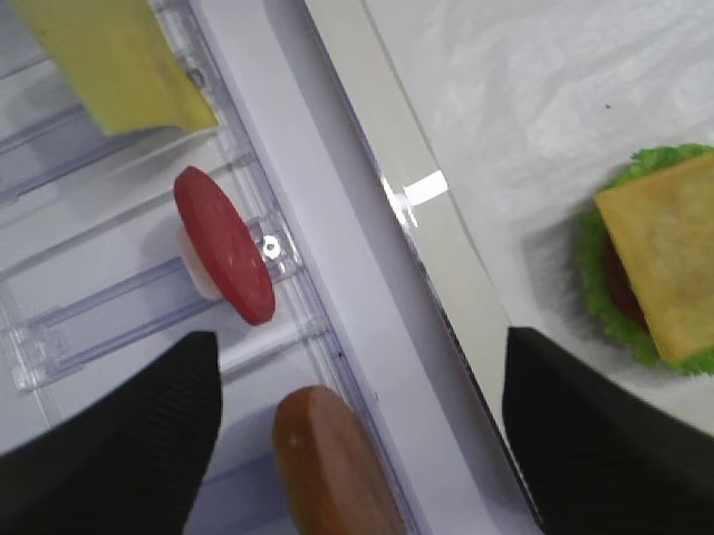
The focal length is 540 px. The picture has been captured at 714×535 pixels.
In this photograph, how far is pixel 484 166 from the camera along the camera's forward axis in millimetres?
301

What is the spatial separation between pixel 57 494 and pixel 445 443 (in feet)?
0.873

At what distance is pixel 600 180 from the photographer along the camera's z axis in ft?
0.969

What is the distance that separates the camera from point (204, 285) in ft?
0.830

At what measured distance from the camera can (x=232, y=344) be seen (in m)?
0.312

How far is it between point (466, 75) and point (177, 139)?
16.9 centimetres

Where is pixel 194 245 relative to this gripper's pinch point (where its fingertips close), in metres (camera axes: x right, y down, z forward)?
(-0.070, -0.026, 0.108)

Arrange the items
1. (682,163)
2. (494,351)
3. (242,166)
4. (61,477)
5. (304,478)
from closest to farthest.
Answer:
(61,477) → (304,478) → (682,163) → (494,351) → (242,166)

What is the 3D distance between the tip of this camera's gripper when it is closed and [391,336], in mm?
187

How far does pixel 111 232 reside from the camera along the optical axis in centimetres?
32.1

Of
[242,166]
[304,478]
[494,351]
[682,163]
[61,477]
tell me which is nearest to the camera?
[61,477]

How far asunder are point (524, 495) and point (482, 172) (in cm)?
17.2

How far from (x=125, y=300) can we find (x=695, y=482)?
31.0 cm

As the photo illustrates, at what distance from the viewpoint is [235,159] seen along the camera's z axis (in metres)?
0.316

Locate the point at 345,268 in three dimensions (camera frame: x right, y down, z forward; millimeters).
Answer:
(-7, 15, 309)

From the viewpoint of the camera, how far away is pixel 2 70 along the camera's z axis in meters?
0.330

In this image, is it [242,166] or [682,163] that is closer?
[682,163]

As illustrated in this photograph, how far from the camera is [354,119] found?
0.310m

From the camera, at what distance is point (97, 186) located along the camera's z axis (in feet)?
1.060

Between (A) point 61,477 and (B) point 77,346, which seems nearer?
(A) point 61,477

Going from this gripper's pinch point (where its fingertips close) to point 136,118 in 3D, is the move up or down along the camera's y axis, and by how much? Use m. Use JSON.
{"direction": "up", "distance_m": 0.083}

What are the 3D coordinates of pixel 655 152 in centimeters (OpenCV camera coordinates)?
(14.8, -4.5, 27.6)

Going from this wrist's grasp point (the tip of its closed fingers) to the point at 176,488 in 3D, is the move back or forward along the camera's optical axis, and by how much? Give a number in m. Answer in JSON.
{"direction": "back", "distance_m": 0.025}

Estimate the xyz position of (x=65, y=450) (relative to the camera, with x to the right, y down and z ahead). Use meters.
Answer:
(-0.038, 0.027, 0.072)

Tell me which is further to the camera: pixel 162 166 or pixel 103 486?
pixel 162 166

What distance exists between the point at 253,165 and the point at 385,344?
12.7 centimetres

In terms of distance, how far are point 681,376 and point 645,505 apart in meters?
0.262
